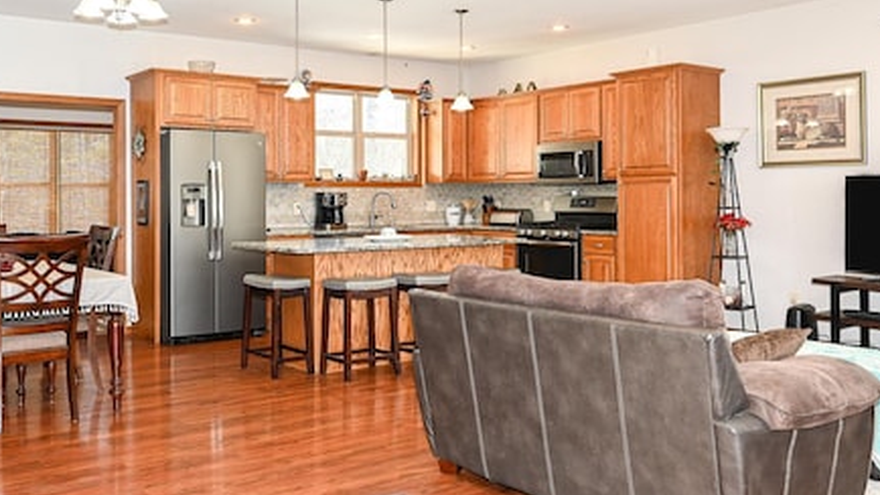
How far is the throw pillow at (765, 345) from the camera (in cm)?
322.7
